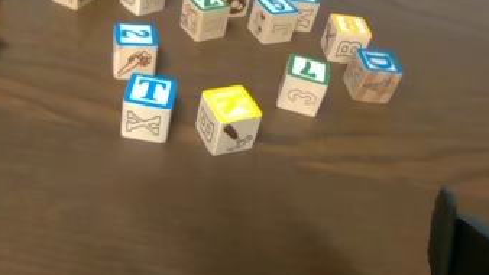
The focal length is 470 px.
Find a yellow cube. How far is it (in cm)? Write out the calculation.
Pixel: (227, 112)
Opposite edges: (197, 125), (261, 112)
Apparent size = sqrt((261 - 197)**2 + (125 - 112)**2) = 65 px
True size ~ 4.2 cm
Distance from the camera = focal length * true size / apparent size = 470 * 4.2 / 65 = 30.4 cm
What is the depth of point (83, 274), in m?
0.226
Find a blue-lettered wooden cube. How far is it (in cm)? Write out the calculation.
Pixel: (146, 99)
Opposite edges: (141, 140), (153, 76)
Apparent size = sqrt((153 - 141)**2 + (140 - 76)**2) = 65 px
True size ~ 4.1 cm
Distance from the camera = focal length * true size / apparent size = 470 * 4.1 / 65 = 29.6 cm
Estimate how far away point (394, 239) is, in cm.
26.5
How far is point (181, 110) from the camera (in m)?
0.324
